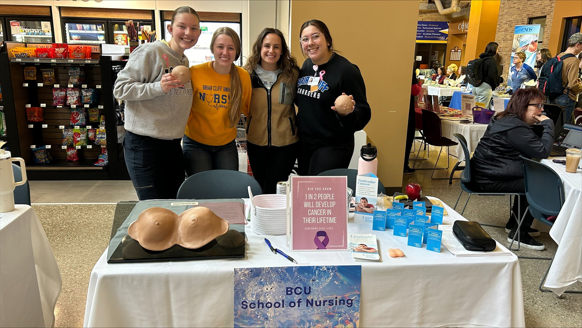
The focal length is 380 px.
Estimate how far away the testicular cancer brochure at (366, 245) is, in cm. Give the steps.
Opposite edges: (349, 247), (378, 247)
Actual size ≈ 10.9 cm
Size in the image = 378 - 349 = 29 px
Distance from the camera = focal length × actual size / size in the image = 380 × 10.9 / 29 = 142.8 cm
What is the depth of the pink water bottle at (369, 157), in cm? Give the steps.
Opposite edges: (368, 143), (367, 173)
Actual size ≈ 13.7 cm
Size in the image = √((368 - 367)² + (173 - 143)²) = 30 px
Distance from the camera = focal length × actual size / size in the image = 380 × 13.7 / 30 = 173.5 cm
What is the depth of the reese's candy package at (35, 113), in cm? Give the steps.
Opposite edges: (26, 114), (42, 114)
Actual size ≈ 20.2 cm
Size in the image = 42 - 26 = 16 px
Distance from the camera = focal length × actual size / size in the image = 380 × 20.2 / 16 = 479.8 cm
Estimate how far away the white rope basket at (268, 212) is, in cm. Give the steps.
Opposite edges: (268, 194), (268, 235)
Actual size ≈ 16.6 cm
Size in the image = 235 - 194 = 41 px
Distance from the camera = focal length × actual size / size in the image = 380 × 16.6 / 41 = 153.9 cm
